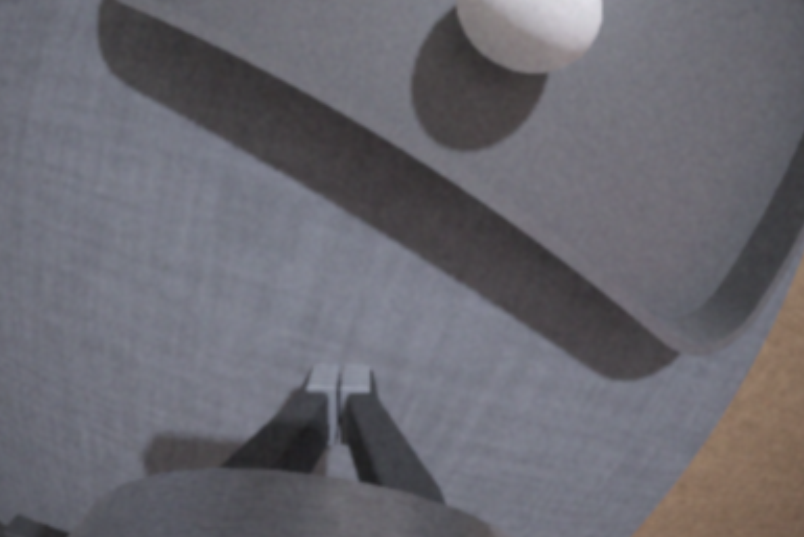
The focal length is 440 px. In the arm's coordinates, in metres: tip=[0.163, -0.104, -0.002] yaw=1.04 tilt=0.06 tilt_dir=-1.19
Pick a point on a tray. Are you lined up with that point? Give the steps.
Tray: at (587, 147)
Going straight down, the gripper lands at: (350, 349)
Offset right in the image ≈ 0.078 m
Offset up in the image ≈ 0.075 m
Image right, in the arm's axes = (cos(yaw), sin(yaw)) = (cos(1.04), sin(1.04)) = (0.506, 0.862)
Image up, in the arm's axes = (-sin(yaw), cos(yaw)) = (-0.862, 0.506)
Move = offset right × image right + offset up × image up = 0.078 × (0.506, 0.862) + 0.075 × (-0.862, 0.506) = (-0.025, 0.105) m
Goal = tip + move = (0.163, -0.104) + (-0.025, 0.105) = (0.138, 0.001) m
Length of the move = √((-0.025)² + 0.105²) = 0.108 m
Lined up (within 0.02 m)? 0.108 ≥ 0.02, so no
